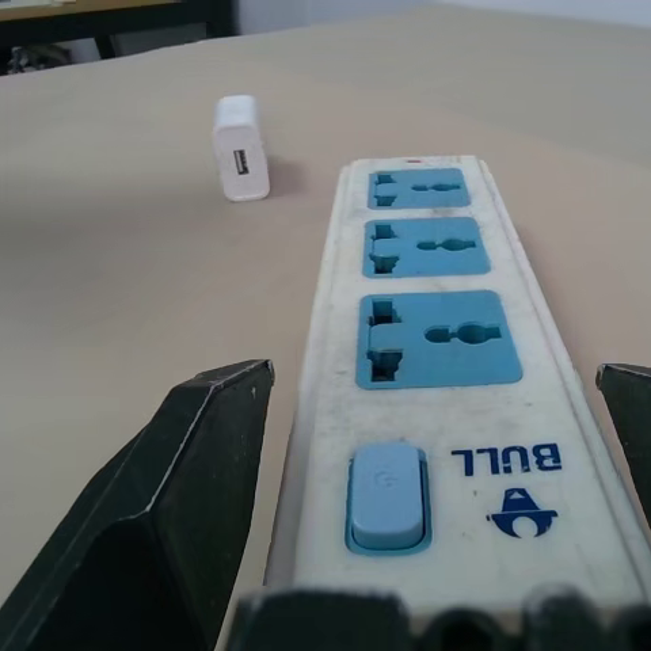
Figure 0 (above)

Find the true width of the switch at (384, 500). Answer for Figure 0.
1.1 cm
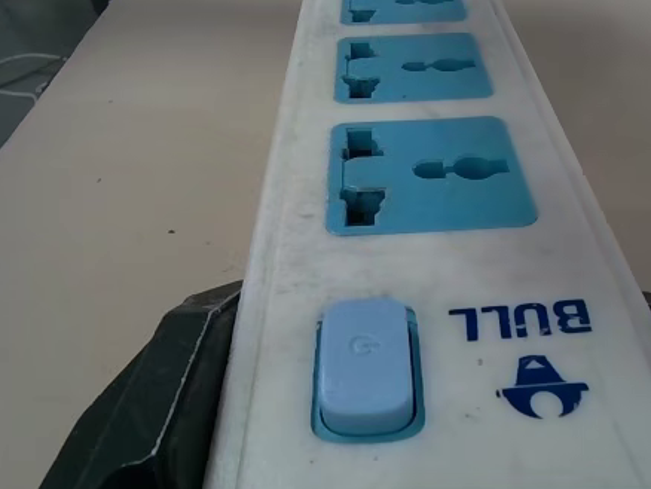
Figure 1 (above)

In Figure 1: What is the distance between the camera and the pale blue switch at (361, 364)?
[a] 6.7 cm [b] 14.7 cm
[a] 6.7 cm
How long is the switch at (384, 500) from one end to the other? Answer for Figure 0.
1.7 cm
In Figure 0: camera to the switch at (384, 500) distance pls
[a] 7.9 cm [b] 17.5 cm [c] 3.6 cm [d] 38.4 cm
[a] 7.9 cm
